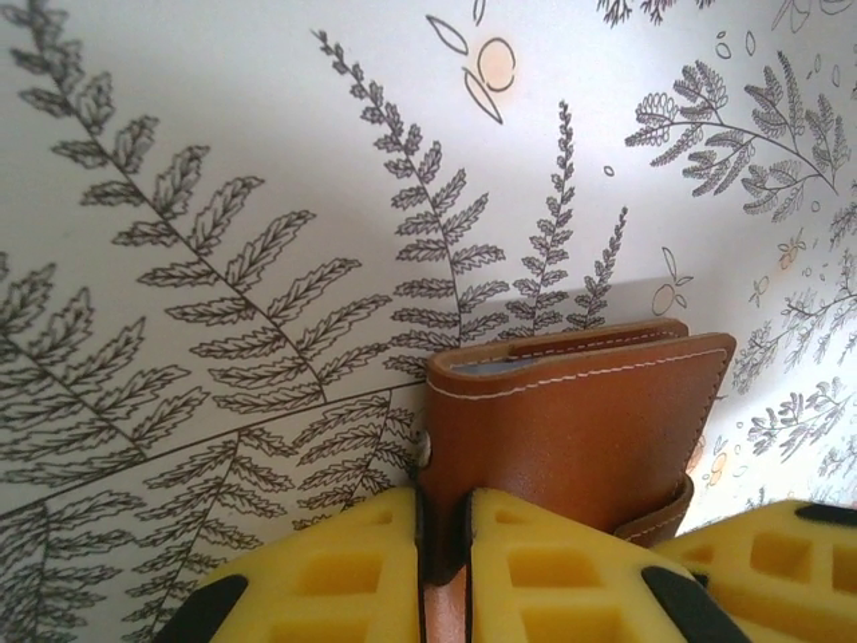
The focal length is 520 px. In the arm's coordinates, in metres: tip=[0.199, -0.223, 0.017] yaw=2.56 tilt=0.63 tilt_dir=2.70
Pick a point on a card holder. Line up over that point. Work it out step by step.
Card holder: at (576, 429)
Spot straight below the gripper: (443, 513)
Error right in the picture ~ 0.024 m
Error up in the picture ~ 0.012 m
Picture right, in the arm's axes = (cos(yaw), sin(yaw)) = (cos(2.56), sin(2.56)) = (-0.836, 0.549)
Picture up, in the arm's axes = (-sin(yaw), cos(yaw)) = (-0.549, -0.836)
Move = error right * picture right + error up * picture up = 0.024 * (-0.836, 0.549) + 0.012 * (-0.549, -0.836) = (-0.027, 0.003) m
Target = tip + move = (0.199, -0.223) + (-0.027, 0.003) = (0.172, -0.220) m
Distance to move = sqrt((-0.027)**2 + 0.003**2) = 0.027 m
Lined up before the move (within 0.02 m)? 0.027 >= 0.02, so no
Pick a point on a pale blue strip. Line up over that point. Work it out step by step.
Pale blue strip: at (490, 366)
Spot straight below the gripper: (443, 513)
Error right in the picture ~ 0.010 m
Error up in the picture ~ 0.026 m
Picture right, in the arm's axes = (cos(yaw), sin(yaw)) = (cos(2.56), sin(2.56)) = (-0.836, 0.549)
Picture up, in the arm's axes = (-sin(yaw), cos(yaw)) = (-0.549, -0.836)
Move = error right * picture right + error up * picture up = 0.010 * (-0.836, 0.549) + 0.026 * (-0.549, -0.836) = (-0.023, -0.016) m
Target = tip + move = (0.199, -0.223) + (-0.023, -0.016) = (0.176, -0.239) m
Distance to move = sqrt((-0.023)**2 + (-0.016)**2) = 0.028 m
Lined up before the move (within 0.02 m)? 0.028 >= 0.02, so no
